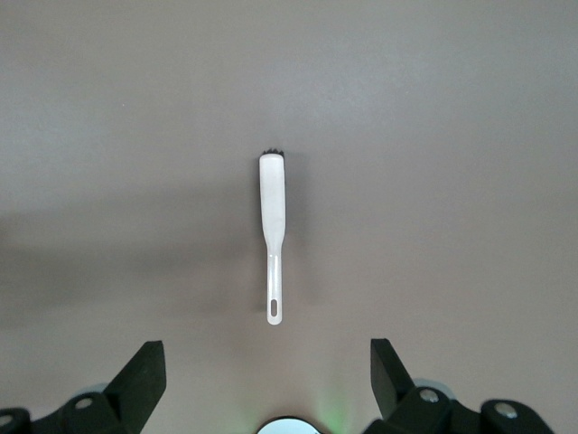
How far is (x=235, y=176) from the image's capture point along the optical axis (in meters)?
0.605

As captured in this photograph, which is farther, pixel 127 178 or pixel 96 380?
pixel 96 380

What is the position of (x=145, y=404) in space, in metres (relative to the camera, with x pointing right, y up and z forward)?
(-0.057, -0.072, 0.135)

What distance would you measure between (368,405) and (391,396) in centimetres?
69.4

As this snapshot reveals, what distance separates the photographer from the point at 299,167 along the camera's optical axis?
23.66 inches

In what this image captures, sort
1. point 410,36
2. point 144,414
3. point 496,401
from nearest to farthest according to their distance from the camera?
1. point 496,401
2. point 144,414
3. point 410,36

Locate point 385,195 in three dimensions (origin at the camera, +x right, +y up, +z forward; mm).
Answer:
(165, 40, 614)

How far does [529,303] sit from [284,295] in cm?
46.9

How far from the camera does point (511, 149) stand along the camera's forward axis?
1.946ft

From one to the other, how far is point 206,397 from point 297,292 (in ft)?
0.981

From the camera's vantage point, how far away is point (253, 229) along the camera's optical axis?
0.629 metres

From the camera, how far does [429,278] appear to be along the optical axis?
0.651 meters

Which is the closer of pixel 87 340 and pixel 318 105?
pixel 318 105

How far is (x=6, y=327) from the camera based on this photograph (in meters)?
0.671

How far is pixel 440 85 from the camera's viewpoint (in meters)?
0.567

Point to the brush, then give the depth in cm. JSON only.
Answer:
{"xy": [272, 209], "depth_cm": 58.1}

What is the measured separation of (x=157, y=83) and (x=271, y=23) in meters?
0.207

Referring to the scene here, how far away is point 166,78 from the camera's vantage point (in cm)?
56.4
